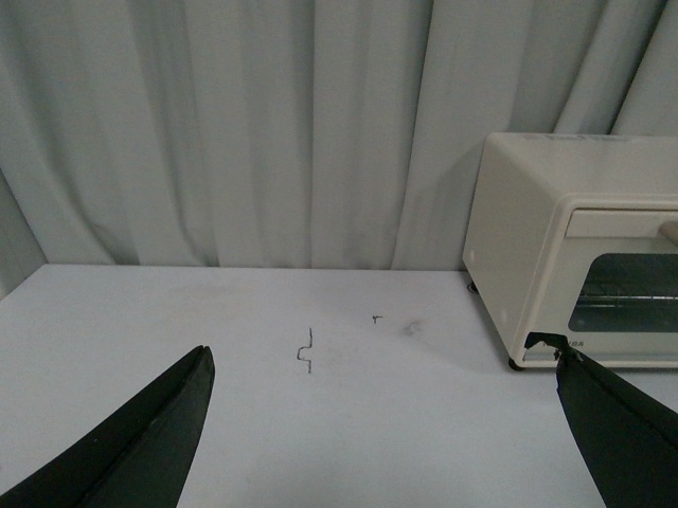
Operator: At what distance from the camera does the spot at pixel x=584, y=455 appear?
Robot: 90 mm.
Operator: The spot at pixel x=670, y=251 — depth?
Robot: 346 mm.
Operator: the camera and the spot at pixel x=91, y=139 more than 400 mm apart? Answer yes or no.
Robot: Yes.
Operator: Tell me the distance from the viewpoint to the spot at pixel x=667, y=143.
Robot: 485 mm.
